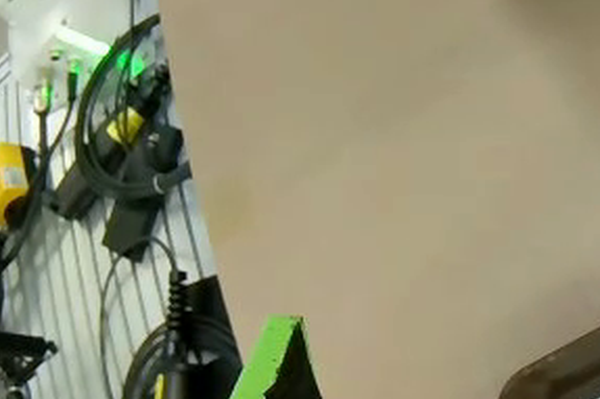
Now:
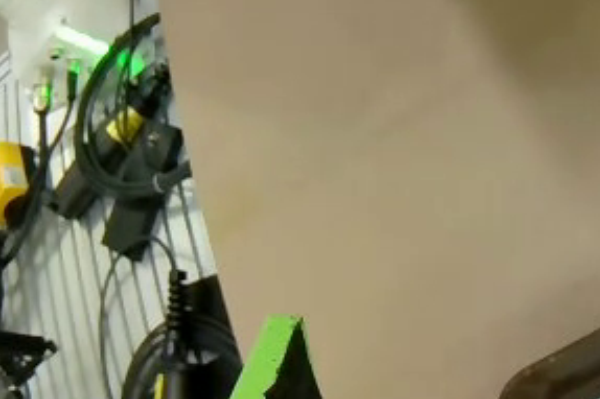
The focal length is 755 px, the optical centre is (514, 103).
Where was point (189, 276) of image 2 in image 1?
[189, 277]
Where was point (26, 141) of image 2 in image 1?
[26, 141]
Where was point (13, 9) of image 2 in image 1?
[13, 10]
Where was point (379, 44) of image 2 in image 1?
[378, 44]
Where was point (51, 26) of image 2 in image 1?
[51, 27]
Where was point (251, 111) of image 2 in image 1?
[251, 111]
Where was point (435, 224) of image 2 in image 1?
[435, 223]
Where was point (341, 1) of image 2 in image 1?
[341, 0]
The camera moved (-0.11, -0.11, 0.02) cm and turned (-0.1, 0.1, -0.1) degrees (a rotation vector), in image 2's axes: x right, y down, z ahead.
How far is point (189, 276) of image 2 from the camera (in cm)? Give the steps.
Match in image 1: (189, 277)
Lens distortion: too large to triangulate
Depth by eye ≈ 68.7 cm
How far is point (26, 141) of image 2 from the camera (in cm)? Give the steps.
Match in image 1: (26, 141)
Lens distortion: too large to triangulate
Depth by eye ≈ 83.8 cm
